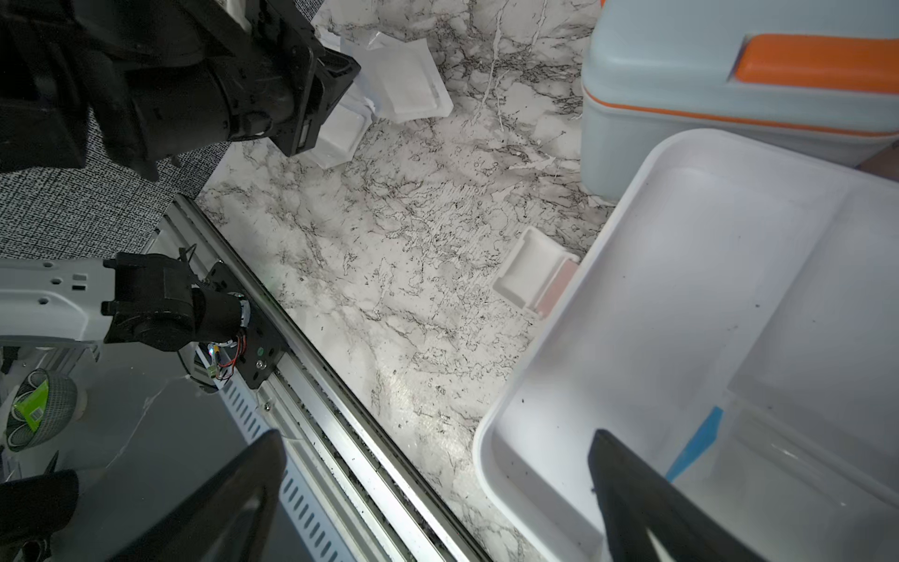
* **the white tray at x=728, y=299 in-plane end effector correction:** Right 15.4 cm, up 0.2 cm
* **TCP to the white tray at x=728, y=299 along tool axis:** 8.2 cm
